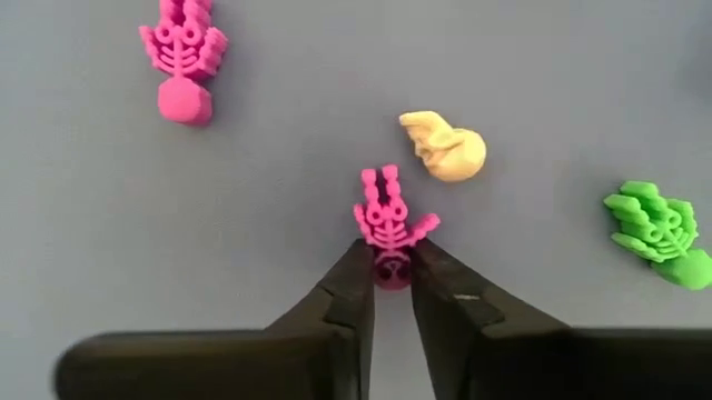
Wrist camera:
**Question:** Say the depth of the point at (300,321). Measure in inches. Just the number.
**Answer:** 2.4

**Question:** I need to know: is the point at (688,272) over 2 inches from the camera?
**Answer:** Yes.

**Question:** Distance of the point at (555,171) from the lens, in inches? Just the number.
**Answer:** 4.2

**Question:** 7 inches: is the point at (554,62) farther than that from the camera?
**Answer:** No.

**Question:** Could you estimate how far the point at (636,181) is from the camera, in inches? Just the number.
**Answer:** 4.2

